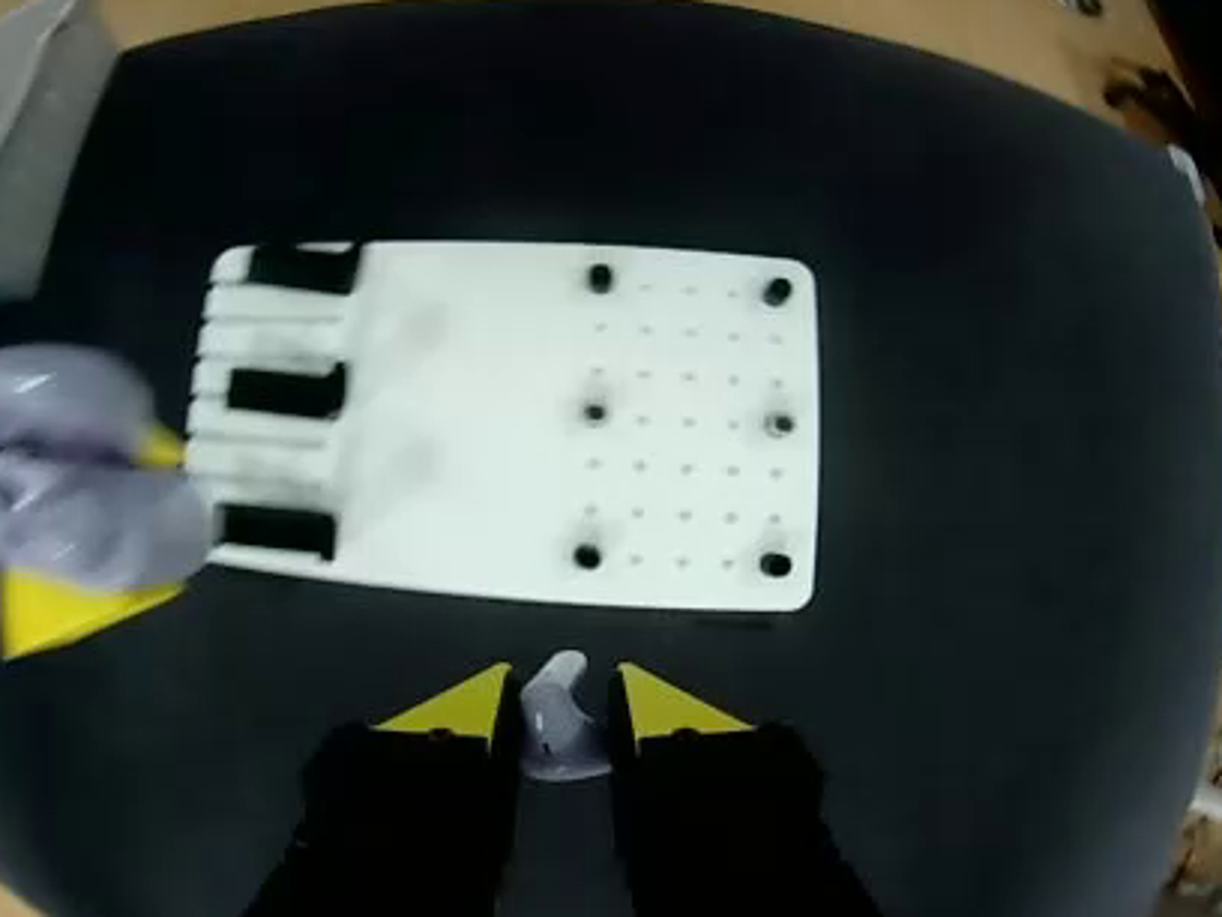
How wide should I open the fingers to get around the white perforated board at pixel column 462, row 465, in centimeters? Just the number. 15.8
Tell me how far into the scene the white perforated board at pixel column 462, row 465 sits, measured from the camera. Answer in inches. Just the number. 10.6
